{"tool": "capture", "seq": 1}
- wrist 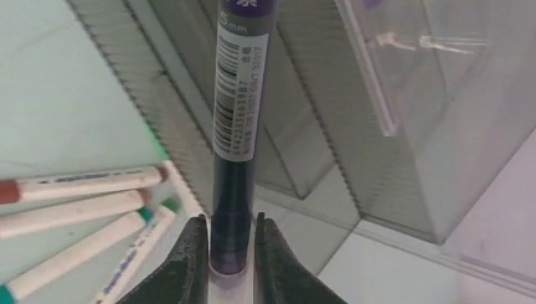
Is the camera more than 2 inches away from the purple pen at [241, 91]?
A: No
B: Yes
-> B
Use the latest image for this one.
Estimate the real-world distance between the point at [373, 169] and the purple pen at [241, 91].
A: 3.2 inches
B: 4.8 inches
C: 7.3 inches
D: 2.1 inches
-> C
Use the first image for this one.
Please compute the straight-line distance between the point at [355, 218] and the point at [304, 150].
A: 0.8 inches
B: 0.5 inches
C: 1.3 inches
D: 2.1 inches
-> D
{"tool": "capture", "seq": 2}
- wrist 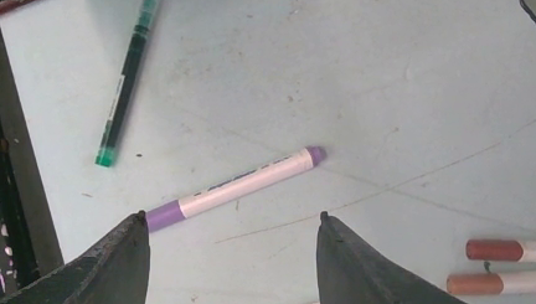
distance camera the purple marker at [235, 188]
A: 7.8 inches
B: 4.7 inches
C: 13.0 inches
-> C
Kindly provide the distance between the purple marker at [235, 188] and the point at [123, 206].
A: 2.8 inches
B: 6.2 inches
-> A
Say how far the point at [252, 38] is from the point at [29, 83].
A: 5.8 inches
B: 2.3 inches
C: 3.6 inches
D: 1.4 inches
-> A
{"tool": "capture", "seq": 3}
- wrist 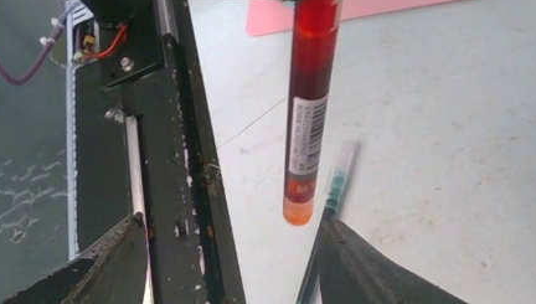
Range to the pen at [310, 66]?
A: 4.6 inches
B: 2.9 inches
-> A
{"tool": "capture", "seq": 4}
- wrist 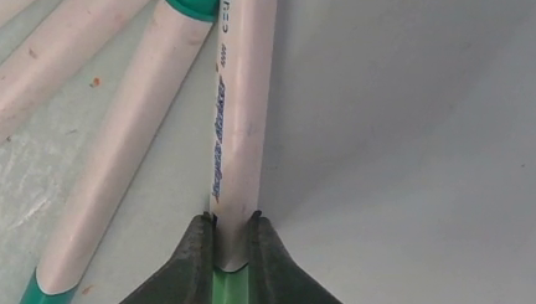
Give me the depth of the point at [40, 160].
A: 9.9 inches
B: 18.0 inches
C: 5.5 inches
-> C
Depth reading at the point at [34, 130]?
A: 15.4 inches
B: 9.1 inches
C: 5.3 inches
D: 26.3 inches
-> C
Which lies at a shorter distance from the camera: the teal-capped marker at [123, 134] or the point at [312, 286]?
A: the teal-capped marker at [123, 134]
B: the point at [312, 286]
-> B
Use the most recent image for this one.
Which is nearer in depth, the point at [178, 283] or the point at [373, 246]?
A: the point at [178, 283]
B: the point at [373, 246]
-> A
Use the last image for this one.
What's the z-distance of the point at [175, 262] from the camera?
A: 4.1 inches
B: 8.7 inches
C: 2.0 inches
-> A
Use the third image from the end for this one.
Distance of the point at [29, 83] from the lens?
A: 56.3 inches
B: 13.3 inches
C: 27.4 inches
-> B
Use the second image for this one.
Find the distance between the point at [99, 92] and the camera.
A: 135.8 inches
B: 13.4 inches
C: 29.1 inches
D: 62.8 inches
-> B
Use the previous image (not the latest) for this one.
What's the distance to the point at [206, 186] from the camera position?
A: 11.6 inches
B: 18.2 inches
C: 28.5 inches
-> B
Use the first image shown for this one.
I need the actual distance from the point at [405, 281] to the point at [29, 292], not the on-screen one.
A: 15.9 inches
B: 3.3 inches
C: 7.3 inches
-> A
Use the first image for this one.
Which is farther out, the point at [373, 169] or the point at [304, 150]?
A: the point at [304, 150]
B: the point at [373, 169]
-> A
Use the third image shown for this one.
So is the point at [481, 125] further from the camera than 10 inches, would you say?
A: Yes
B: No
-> A
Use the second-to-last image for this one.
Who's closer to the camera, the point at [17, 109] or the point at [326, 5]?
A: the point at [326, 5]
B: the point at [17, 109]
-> A
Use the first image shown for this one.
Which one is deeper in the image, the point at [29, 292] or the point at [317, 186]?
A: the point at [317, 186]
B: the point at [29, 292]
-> A
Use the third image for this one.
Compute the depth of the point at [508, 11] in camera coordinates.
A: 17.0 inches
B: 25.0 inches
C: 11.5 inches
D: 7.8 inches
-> A
